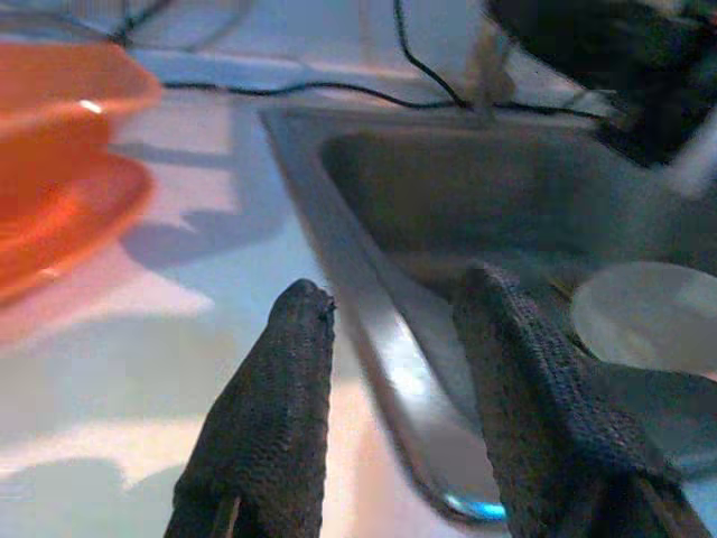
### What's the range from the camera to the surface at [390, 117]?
about 47.9 centimeters

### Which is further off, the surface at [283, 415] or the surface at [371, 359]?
the surface at [371, 359]

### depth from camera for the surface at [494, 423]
about 7.8 centimeters

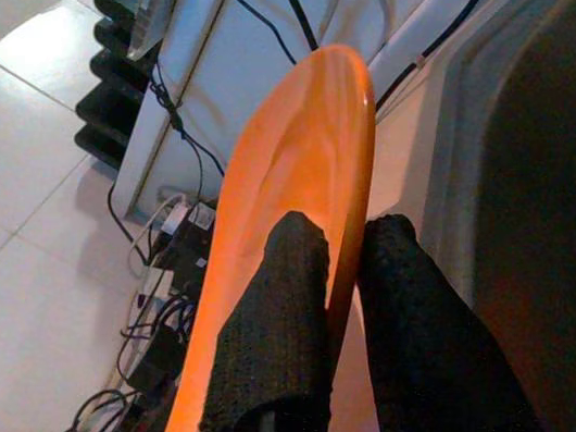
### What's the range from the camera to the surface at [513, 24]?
about 29.3 centimeters

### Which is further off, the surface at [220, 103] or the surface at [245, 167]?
the surface at [220, 103]

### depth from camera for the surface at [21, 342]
about 69.9 centimeters

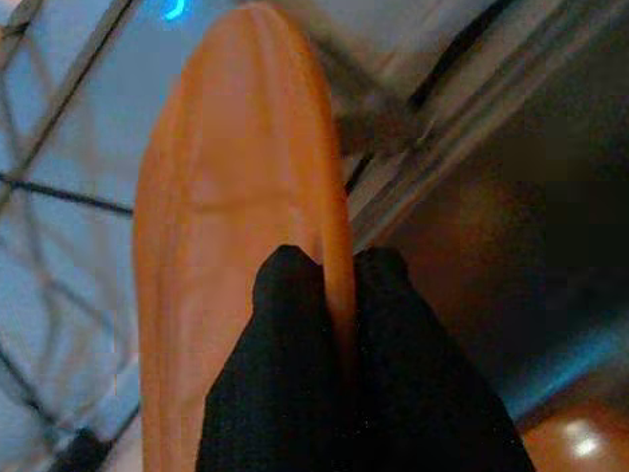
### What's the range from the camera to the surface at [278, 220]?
about 13.7 centimeters

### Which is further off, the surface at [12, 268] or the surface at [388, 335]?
the surface at [12, 268]

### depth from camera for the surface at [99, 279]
about 43.0 centimeters

